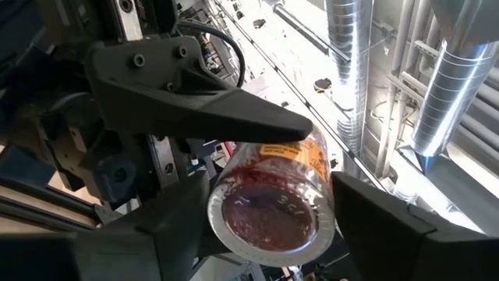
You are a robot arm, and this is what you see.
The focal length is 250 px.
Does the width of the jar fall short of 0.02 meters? No
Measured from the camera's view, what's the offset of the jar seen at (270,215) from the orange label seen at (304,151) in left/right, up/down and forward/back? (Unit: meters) Left by 0.012 meters, down by 0.019 meters and back by 0.008 meters
